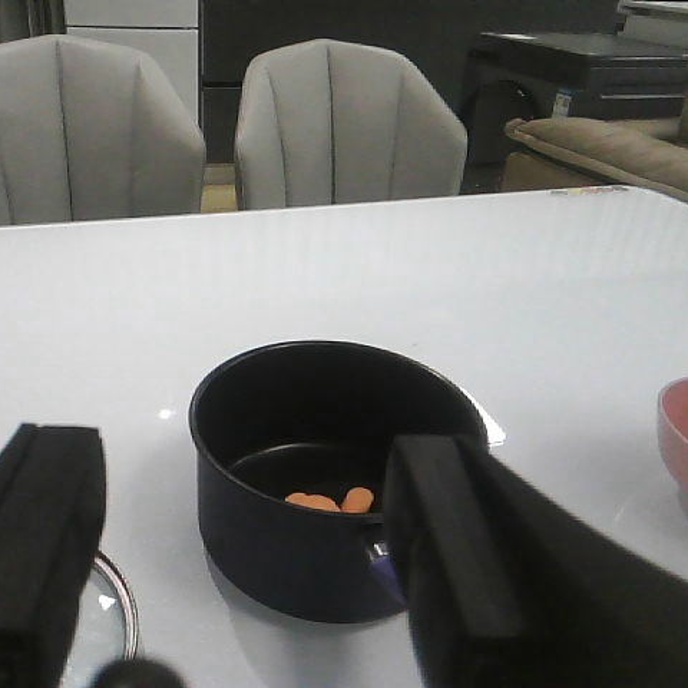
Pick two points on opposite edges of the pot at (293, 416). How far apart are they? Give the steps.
Physical span ≈ 17.1 cm
Edges: (250, 595), (376, 349)
Apparent span = √((376 - 250)² + (595 - 349)²) = 276 px
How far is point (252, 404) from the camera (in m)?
0.481
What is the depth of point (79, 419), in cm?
54.2
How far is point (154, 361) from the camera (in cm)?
61.9
